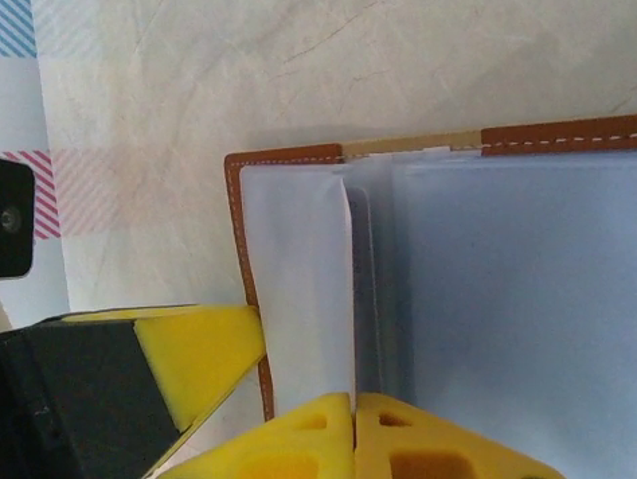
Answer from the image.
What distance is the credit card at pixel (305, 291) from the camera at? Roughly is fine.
about 14 cm
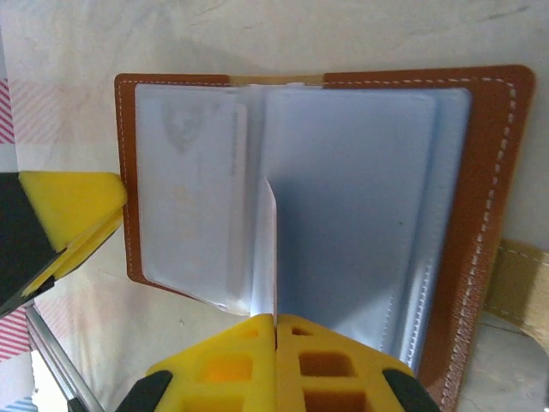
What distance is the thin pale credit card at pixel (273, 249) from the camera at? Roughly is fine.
about 12 cm
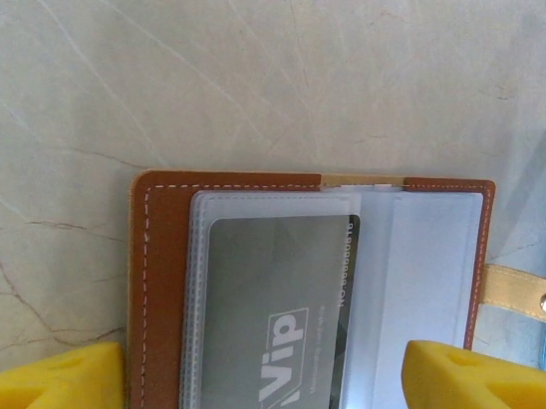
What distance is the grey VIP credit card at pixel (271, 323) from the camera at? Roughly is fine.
about 11 cm
